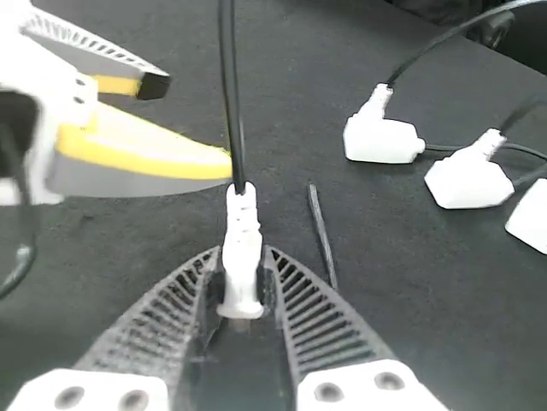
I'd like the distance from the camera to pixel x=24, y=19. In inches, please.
5.7 in

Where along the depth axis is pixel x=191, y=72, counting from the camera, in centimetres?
33.8 cm

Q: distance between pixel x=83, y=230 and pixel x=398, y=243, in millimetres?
199 mm

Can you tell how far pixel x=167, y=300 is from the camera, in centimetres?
10.1 cm

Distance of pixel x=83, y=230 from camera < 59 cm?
Yes

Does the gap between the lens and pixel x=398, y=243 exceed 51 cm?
No

